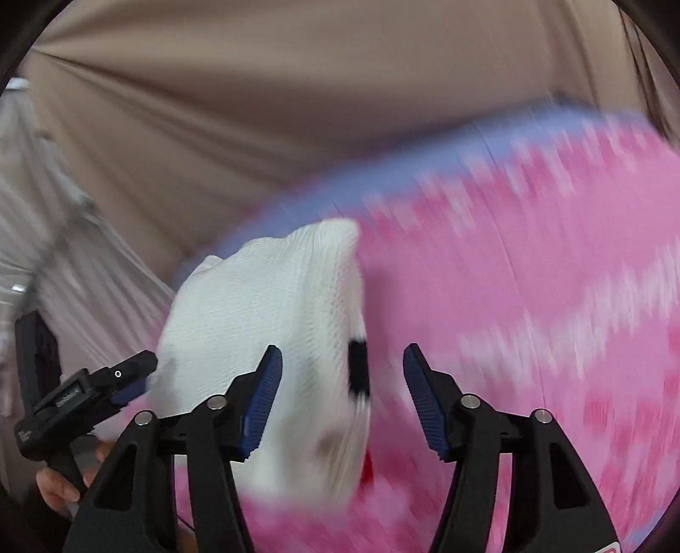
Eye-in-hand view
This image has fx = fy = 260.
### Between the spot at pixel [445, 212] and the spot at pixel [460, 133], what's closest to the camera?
The spot at pixel [445, 212]

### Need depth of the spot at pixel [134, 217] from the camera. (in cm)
61.3 centimeters

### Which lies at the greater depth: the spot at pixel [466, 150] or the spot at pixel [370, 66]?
The spot at pixel [466, 150]

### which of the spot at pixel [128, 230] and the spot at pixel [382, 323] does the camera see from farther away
The spot at pixel [128, 230]

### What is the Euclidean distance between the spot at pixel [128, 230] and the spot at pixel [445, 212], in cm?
85.9 centimeters

